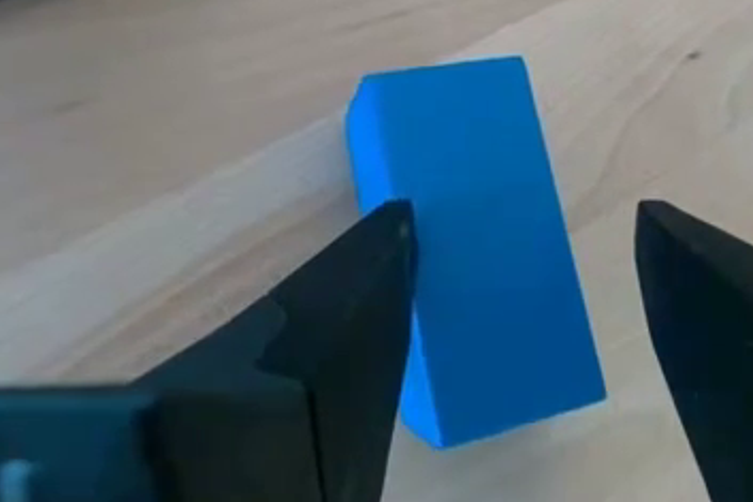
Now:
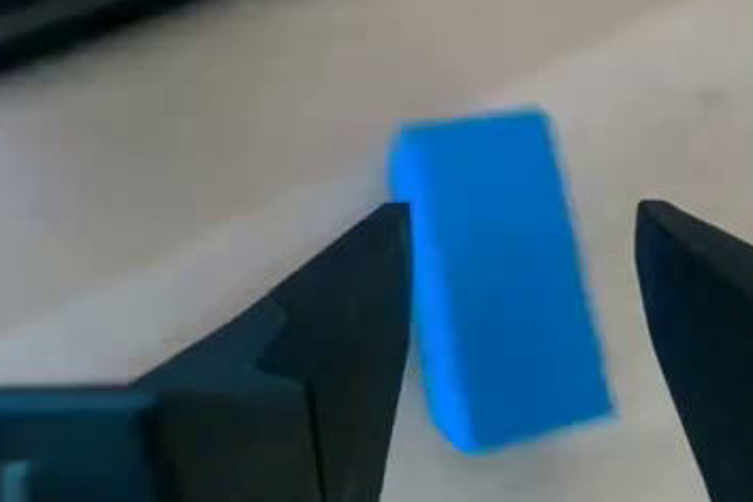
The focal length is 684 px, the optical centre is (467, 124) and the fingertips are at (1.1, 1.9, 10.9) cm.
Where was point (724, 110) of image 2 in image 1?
[705, 70]
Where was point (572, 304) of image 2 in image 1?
[559, 282]
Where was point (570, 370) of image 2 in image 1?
[558, 356]
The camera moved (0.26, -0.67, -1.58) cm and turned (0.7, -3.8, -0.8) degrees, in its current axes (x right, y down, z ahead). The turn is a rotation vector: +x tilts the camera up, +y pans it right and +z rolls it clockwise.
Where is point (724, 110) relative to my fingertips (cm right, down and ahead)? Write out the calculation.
Match in image 1: (705, 70)
Lens distortion: small
Corrected for the turn = (705, 70) rotated by (-0.7, 3.8, 0.8) degrees = (758, 81)
Disparity in x = 758 - 724 = 34 px
Pixels from centre = 758 - 467 = 291 px
Depth = (focal length * move right - pixels from centre * move ahead) / disparity = (684 * 0.26 - 291 * (-1.58)) / 34 = (177.84 - (-459.78)) / 34 = 637.62 / 34 = 18.8 cm
Right of the camera = (x - centre x) * depth / focal length = (724 - 467) * 18.8 / 684 = 7.1 cm
Down from the camera = (y - centre y) * depth / focal length = (110 - 124) * 18.8 / 684 = -0.4 cm
From the fingertips = (right, down, depth) - fingertips = (7.1, -0.4, 18.8) - (1.1, 1.9, 10.9) = (6.0, -2.3, 7.9) cm
Between the fingers? no
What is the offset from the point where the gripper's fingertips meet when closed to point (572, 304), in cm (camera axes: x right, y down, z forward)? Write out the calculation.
Match in image 1: (559, 282)
Lens distortion: small
Corrected for the turn = (559, 282) rotated by (-0.7, 3.8, 0.8) degrees = (604, 294)
Disparity in x = 604 - 572 = 32 px
Pixels from centre = 604 - 467 = 137 px
Depth = (focal length * move right - pixels from centre * move ahead) / disparity = (684 * 0.26 - 137 * (-1.58)) / 32 = (177.84 - (-216.46)) / 32 = 394.3 / 32 = 12.3 cm
Right of the camera = (x - centre x) * depth / focal length = (572 - 467) * 12.3 / 684 = 1.9 cm
Down from the camera = (y - centre y) * depth / focal length = (304 - 124) * 12.3 / 684 = 3.2 cm
From the fingertips = (right, down, depth) - fingertips = (1.9, 3.2, 12.3) - (1.1, 1.9, 10.9) = (0.8, 1.3, 1.4) cm
Between the fingers? maybe
